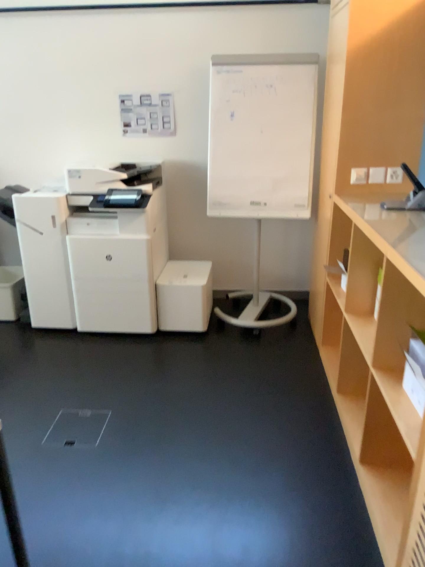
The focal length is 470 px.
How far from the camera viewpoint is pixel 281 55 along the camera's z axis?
328 cm

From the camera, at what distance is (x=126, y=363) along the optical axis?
10.1 ft

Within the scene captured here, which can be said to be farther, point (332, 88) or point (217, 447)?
point (332, 88)

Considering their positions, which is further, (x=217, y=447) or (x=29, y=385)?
(x=29, y=385)

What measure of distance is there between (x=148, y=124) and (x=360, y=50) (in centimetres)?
170

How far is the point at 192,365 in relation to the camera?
3.04 m

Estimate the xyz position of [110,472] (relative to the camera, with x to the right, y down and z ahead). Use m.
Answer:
(-0.46, 0.89, 2.14)

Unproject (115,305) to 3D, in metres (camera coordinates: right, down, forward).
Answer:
(-0.67, 0.20, 3.27)

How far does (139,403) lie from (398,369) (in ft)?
4.77

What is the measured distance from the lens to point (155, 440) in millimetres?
2348

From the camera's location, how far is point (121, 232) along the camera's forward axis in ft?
10.1

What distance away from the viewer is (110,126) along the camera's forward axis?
3.59 m

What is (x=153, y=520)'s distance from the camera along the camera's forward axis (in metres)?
1.89

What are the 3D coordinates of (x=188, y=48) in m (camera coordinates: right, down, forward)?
(-0.17, -1.64, 3.37)

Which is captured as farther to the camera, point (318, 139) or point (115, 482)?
point (318, 139)

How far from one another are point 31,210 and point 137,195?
736 millimetres

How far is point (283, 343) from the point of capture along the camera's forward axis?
3.37 meters

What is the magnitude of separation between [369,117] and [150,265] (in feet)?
5.47

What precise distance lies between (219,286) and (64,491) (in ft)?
7.42

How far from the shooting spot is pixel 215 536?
1816mm

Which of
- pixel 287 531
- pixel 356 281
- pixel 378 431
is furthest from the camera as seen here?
pixel 356 281

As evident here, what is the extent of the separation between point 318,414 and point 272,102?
6.62 feet

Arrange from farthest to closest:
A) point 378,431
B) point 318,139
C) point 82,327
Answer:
point 82,327 > point 318,139 > point 378,431
